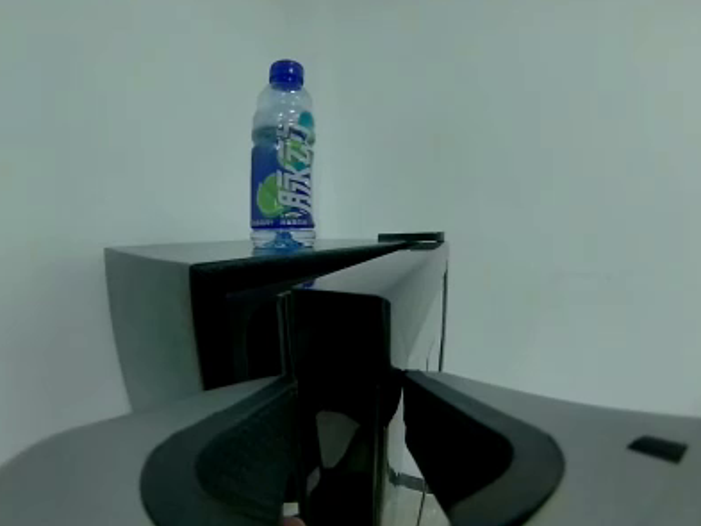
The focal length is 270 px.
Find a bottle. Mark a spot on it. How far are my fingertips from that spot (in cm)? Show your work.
Where the fingertips would meet: at (363, 356), depth ≈ 11.0 cm
Bottle: at (282, 134), depth ≈ 25.7 cm
Forward = object depth − fingertip depth = 25.7 − 11.0 = 14.7 cm
Right of the fingertips ≈ -7.1 cm
Down from the fingertips ≈ -15.3 cm
Distance = √(forward² + right² + down²) = √(14.7² + (-7.1)² + (-15.3)²) = 22.4 cm
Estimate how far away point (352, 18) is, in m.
0.831
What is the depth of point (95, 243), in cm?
33.5
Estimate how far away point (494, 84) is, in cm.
69.9
